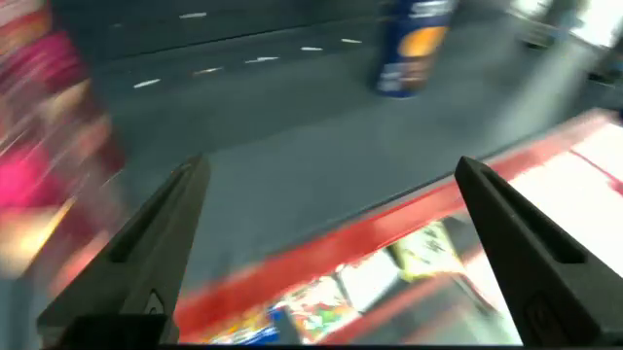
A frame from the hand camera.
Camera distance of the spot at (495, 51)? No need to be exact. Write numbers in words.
Fifty-five centimetres.

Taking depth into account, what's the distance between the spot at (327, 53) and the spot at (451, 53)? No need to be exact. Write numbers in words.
Twenty-one centimetres.

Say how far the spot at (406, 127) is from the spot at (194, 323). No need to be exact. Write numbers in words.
Thirty centimetres.

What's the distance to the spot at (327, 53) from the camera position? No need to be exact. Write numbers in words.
Fifty-one centimetres.

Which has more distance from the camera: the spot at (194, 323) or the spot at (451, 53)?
The spot at (451, 53).

